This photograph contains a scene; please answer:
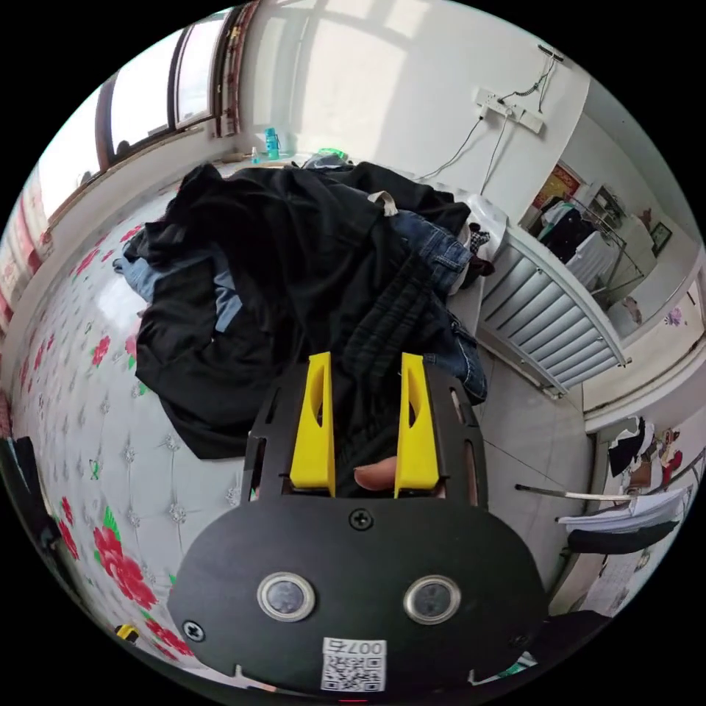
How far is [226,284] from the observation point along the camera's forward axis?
0.361m

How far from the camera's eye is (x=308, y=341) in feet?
0.984

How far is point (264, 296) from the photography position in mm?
309
